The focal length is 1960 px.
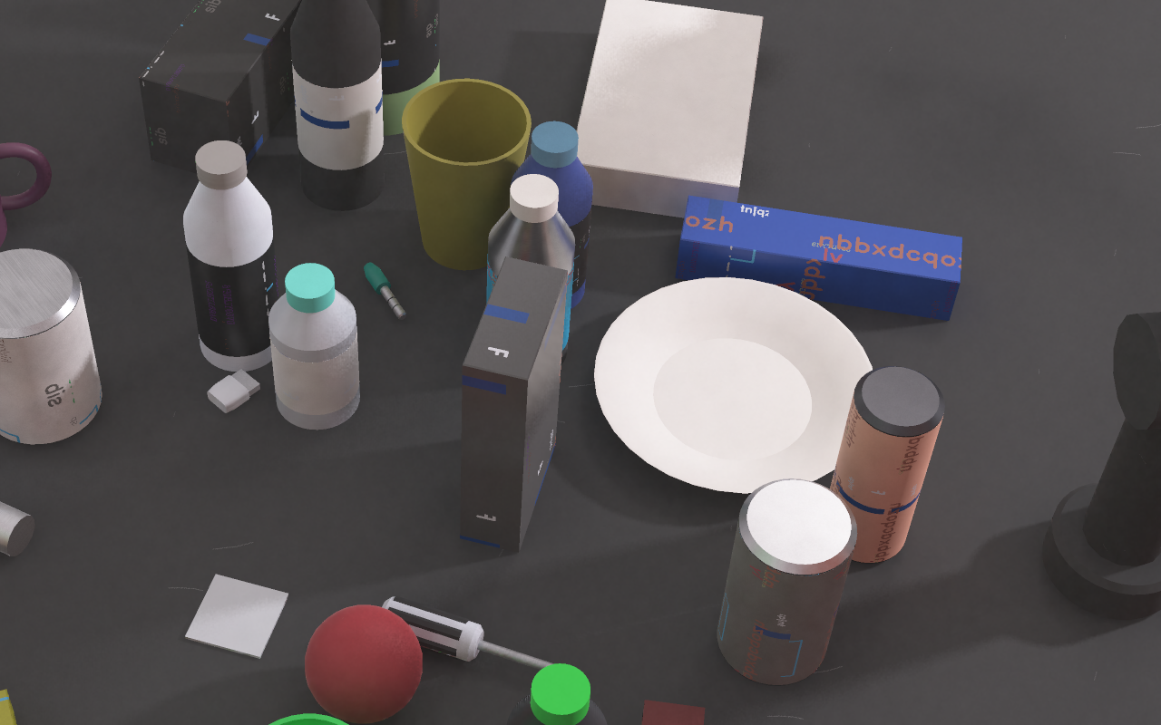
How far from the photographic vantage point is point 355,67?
130.1 centimetres

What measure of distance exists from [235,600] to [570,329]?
30.5cm

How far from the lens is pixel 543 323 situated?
1113mm

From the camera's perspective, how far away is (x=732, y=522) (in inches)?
48.56

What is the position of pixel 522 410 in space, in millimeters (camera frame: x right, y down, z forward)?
(-32, 27, 1106)

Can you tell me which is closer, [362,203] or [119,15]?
[362,203]

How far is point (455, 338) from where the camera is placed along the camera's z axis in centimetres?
132.2

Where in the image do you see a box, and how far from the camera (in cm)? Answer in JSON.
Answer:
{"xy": [668, 105], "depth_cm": 143.1}

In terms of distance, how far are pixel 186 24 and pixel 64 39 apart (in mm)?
154

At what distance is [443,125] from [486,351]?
0.974ft

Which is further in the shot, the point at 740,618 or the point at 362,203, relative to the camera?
the point at 362,203

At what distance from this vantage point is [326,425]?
126.3 cm

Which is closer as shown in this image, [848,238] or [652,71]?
[848,238]

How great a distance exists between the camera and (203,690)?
1134mm

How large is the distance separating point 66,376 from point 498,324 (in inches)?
11.33

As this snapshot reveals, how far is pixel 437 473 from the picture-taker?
124.6 centimetres

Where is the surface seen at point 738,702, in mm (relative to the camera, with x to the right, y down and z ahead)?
(93, 199, 1147)

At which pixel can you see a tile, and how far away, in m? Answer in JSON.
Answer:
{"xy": [237, 616], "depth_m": 1.165}

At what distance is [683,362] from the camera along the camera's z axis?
4.310 ft
